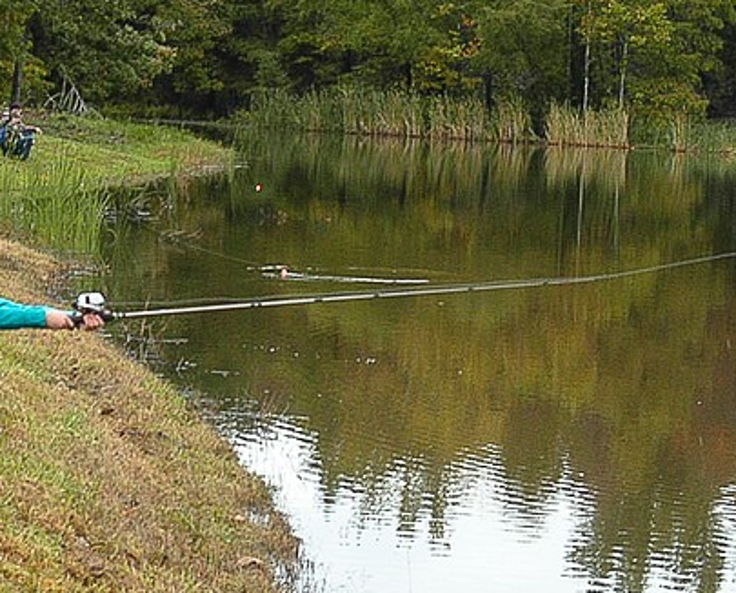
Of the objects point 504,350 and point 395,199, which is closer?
point 504,350

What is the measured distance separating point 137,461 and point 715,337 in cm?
924

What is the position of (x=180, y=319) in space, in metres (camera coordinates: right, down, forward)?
(-1.73, 0.21, 16.50)

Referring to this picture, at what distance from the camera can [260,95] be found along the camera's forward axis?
6467 cm

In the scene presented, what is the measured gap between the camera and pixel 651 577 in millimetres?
9597

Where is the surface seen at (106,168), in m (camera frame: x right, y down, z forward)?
(-4.81, -2.36, 32.78)

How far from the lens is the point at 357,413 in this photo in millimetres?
12971

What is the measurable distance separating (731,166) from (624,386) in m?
35.2

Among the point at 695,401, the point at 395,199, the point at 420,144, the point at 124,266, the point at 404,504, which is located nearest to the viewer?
the point at 404,504

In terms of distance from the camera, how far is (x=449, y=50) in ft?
200

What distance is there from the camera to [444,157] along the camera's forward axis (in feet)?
159

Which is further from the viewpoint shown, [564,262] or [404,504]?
[564,262]

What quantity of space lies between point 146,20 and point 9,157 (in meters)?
24.1

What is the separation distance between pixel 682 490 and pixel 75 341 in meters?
4.67

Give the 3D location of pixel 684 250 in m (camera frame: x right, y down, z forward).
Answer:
(4.54, -0.67, 25.57)

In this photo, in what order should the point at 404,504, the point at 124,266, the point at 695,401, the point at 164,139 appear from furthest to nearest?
the point at 164,139, the point at 124,266, the point at 695,401, the point at 404,504

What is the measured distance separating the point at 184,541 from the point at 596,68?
5378 centimetres

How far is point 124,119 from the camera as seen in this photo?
5490 centimetres

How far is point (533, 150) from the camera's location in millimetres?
54799

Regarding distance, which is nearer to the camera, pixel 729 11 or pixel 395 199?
pixel 395 199

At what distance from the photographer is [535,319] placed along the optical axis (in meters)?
17.9

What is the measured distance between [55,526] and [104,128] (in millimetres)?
32993

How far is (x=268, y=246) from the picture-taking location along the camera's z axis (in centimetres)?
2269
